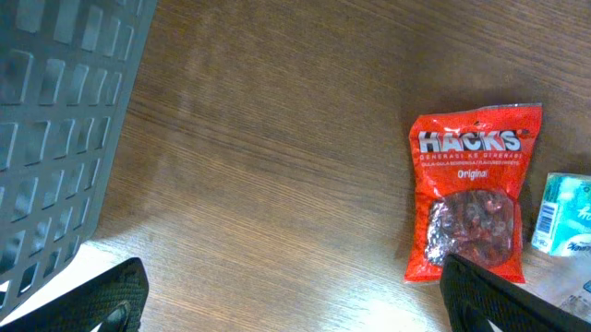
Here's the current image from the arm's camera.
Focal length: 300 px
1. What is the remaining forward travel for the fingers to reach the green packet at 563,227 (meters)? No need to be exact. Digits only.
0.15
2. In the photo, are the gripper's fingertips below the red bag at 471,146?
yes
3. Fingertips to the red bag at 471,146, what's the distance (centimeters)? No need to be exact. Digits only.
23
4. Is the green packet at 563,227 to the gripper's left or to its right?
right
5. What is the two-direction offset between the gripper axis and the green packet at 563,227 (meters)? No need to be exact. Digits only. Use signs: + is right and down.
(0.24, 0.10)
